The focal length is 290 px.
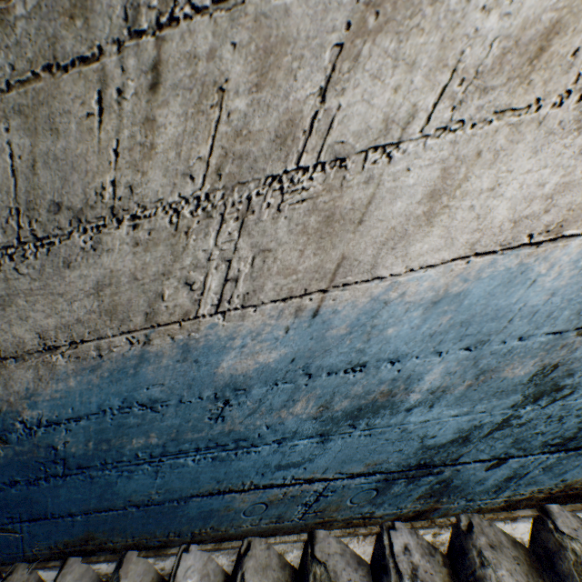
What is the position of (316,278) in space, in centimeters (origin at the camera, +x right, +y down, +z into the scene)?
(6, -3, 70)

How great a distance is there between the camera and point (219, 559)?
4.33ft

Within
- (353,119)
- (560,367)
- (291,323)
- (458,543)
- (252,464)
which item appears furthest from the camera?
(458,543)

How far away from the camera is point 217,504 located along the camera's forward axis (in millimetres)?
1182

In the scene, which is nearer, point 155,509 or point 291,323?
point 291,323

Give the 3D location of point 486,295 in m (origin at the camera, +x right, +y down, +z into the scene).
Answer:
(0.48, 0.01, 0.71)

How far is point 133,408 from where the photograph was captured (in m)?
0.92

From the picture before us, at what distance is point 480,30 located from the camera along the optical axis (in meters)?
0.48

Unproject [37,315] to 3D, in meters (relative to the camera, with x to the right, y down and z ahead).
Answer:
(-0.66, 0.06, 0.76)

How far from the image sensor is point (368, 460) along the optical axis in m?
1.03

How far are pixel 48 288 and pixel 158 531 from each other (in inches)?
47.9

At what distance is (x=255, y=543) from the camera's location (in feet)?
4.21

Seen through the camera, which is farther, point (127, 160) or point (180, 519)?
point (180, 519)

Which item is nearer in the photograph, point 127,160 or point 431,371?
point 127,160

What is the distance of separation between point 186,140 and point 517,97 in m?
0.61

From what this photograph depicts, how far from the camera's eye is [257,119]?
0.54 m

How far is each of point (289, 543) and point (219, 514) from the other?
0.35m

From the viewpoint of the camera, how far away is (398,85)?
517 mm

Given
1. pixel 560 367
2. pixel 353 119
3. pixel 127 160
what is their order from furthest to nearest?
pixel 560 367 > pixel 127 160 > pixel 353 119

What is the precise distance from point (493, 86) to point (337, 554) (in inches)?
63.5

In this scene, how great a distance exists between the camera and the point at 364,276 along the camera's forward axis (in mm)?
696

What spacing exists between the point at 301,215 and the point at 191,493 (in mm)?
1168

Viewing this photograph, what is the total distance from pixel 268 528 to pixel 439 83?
1634mm
